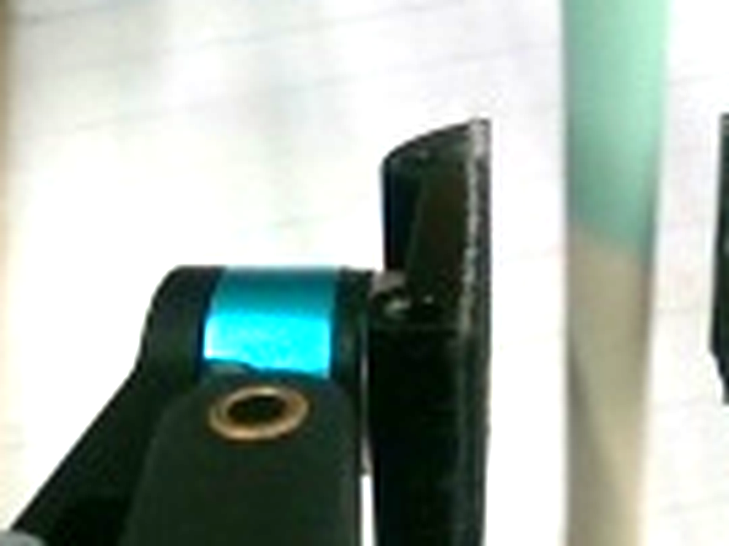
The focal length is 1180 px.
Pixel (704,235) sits 0.24 metres from the camera.
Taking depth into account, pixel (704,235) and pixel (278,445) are 0.19 metres apart.
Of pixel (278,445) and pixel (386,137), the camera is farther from pixel (386,137).
